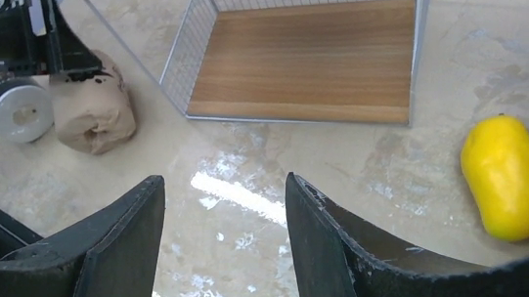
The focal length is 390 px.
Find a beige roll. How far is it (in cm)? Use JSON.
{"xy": [94, 117], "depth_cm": 51.9}
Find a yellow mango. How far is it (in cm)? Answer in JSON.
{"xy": [496, 156], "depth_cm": 34.5}
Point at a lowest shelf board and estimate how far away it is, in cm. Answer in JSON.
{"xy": [322, 62], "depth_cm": 50.7}
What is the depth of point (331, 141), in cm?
46.6
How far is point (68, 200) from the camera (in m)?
0.569
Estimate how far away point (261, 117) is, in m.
0.506
